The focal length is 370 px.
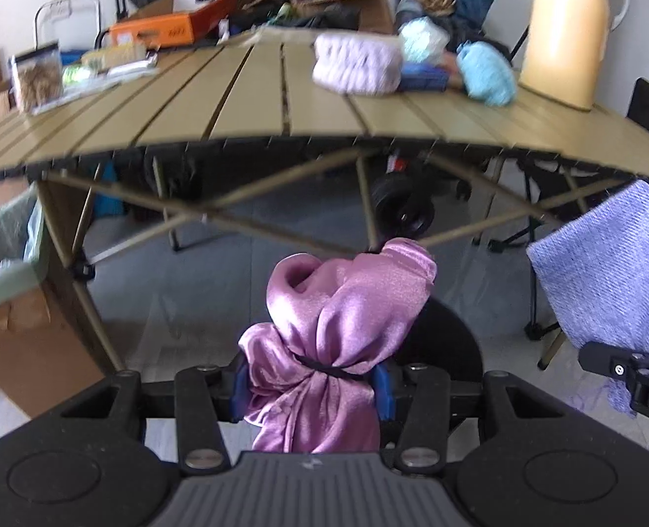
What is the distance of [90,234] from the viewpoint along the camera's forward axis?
3.108 feet

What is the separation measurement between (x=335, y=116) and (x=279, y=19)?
2.181 ft

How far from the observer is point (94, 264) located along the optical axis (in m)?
0.401

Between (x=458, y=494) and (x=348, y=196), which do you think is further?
(x=348, y=196)

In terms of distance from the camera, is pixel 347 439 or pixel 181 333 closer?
pixel 347 439

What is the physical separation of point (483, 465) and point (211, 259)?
2.923ft

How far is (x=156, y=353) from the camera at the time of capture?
66.7 centimetres

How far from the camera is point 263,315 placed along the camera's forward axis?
0.761 m

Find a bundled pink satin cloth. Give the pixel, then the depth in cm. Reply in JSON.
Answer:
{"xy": [341, 321], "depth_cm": 12.3}

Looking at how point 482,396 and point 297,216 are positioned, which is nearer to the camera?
point 482,396

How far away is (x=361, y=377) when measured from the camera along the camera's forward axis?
0.406 feet

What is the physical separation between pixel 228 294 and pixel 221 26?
64.2cm

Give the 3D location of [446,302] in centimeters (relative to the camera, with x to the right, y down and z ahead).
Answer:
(27.8, 8.9, 81.1)

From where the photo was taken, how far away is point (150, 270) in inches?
33.32

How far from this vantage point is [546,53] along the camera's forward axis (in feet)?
1.428

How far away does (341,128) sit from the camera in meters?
0.261

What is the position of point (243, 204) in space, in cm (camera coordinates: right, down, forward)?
(-24.2, -17.6, 107.9)

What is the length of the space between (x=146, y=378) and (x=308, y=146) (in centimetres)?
57.8
